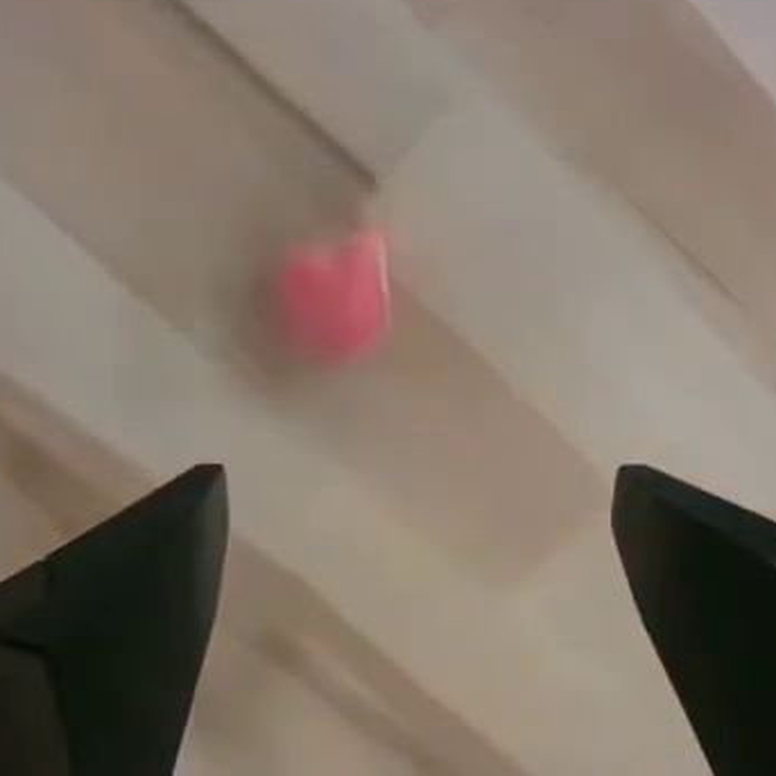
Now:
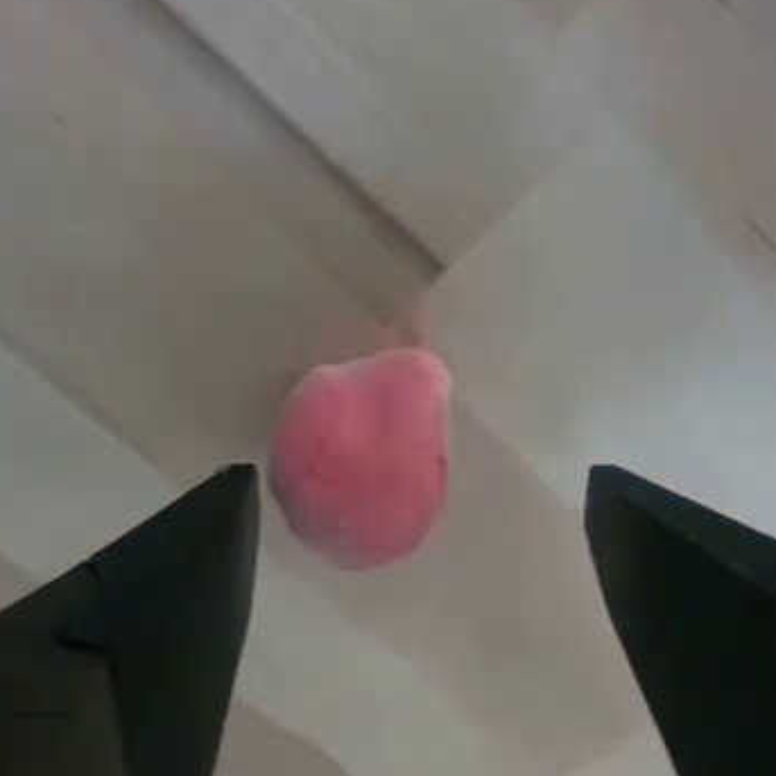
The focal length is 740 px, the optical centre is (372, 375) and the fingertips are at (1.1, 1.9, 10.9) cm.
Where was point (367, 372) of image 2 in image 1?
[331, 260]
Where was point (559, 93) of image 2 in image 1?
[438, 67]
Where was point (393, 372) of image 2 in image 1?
[348, 258]
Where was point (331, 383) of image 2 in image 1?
[306, 269]
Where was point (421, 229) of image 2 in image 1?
[358, 152]
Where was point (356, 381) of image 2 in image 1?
[323, 267]
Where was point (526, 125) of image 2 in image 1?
[419, 86]
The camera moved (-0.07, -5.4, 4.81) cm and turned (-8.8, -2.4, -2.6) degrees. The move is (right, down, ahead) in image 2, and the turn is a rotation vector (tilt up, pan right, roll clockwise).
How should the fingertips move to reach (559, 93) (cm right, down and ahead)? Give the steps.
Same point in image 1: (438, 67)
Lens distortion: small
Corrected for the turn = (438, 67) rotated by (8.8, 2.4, 2.6) degrees = (494, -74)
Shift in y = -74 - 93 = -167 px
Pixels from centre = -74 - 375 = -449 px
Depth = (focal length * move down - pixels from centre * move ahead) / shift = (740 * (-5.4) - (-449) * 4.81) / (-167) = (-3996 - (-2159.69)) / (-167) = -1836.31 / (-167) = 11.0 cm
Right of the camera = (x - centre x) * depth / focal length = (559 - 372) * 11.0 / 740 = 2.8 cm
Down from the camera = (y - centre y) * depth / focal length = (93 - 375) * 11.0 / 740 = -4.2 cm
From the fingertips = (right, down, depth) - fingertips = (2.8, -4.2, 11.0) - (1.1, 1.9, 10.9) = (1.7, -6.1, 0.1) cm
Would closing now pinch that exact spot? no
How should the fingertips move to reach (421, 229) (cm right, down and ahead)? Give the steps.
Same point in image 1: (358, 152)
Lens distortion: small
Corrected for the turn = (358, 152) rotated by (8.8, 2.4, 2.6) degrees = (403, 21)
Shift in y = 21 - 229 = -208 px
Pixels from centre = 21 - 375 = -354 px
Depth = (focal length * move down - pixels from centre * move ahead) / shift = (740 * (-5.4) - (-354) * 4.81) / (-208) = (-3996 - (-1702.74)) / (-208) = -2293.26 / (-208) = 11.0 cm
Right of the camera = (x - centre x) * depth / focal length = (421 - 372) * 11.0 / 740 = 0.7 cm
Down from the camera = (y - centre y) * depth / focal length = (229 - 375) * 11.0 / 740 = -2.2 cm
From the fingertips = (right, down, depth) - fingertips = (0.7, -2.2, 11.0) - (1.1, 1.9, 10.9) = (-0.4, -4.1, 0.1) cm
Would closing now pinch that exact spot? no
